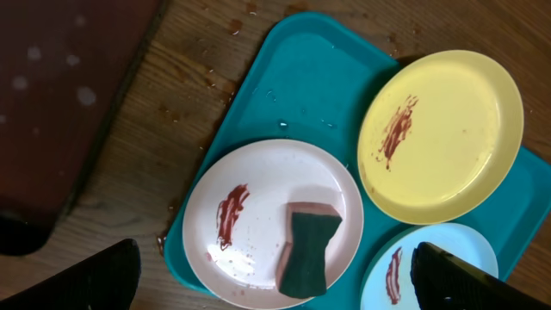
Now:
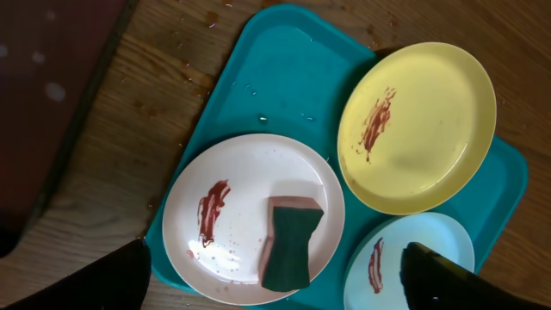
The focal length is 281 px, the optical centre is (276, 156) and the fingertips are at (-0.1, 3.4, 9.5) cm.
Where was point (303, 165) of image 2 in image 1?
[322, 172]
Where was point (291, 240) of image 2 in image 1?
[308, 246]
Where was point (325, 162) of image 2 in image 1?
[344, 169]
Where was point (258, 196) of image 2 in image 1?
[277, 201]
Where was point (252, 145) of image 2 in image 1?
[272, 151]
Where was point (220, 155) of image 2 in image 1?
[241, 160]
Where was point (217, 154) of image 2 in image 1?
[237, 159]
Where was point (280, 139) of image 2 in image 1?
[300, 145]
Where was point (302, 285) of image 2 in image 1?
[319, 292]
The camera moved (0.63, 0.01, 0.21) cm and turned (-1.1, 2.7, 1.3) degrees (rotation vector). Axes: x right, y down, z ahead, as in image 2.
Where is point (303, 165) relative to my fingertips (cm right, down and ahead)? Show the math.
Same point in image 1: (322, 172)
Lens distortion: small
Corrected for the turn = (322, 172) rotated by (1.1, -2.7, -1.3) degrees = (309, 166)
Disparity in x = 309 − 303 = 6 px, too small to triangulate
Depth by eye ≈ 29.8 cm
Right of the camera = (x − centre x) × depth / focal length = (303 − 276) × 29.8 / 281 = 2.9 cm
Down from the camera = (y − centre y) × depth / focal length = (165 − 156) × 29.8 / 281 = 1.0 cm
From the fingertips = (right, down, depth) − fingertips = (2.9, 1.0, 29.8) − (-0.1, 3.4, 9.5) = (3.0, -2.4, 20.3) cm
Between the fingers? no
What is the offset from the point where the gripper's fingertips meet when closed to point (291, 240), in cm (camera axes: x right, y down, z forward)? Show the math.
Same point in image 1: (308, 246)
Lens distortion: small
Corrected for the turn = (308, 246) rotated by (1.1, -2.7, -1.3) degrees = (296, 239)
Disparity in x = 296 − 291 = 5 px, too small to triangulate
Depth by eye ≈ 28.3 cm
Right of the camera = (x − centre x) × depth / focal length = (291 − 276) × 28.3 / 281 = 1.5 cm
Down from the camera = (y − centre y) × depth / focal length = (240 − 156) × 28.3 / 281 = 8.5 cm
From the fingertips = (right, down, depth) − fingertips = (1.5, 8.5, 28.3) − (-0.1, 3.4, 9.5) = (1.6, 5.1, 18.8) cm
Between the fingers? no
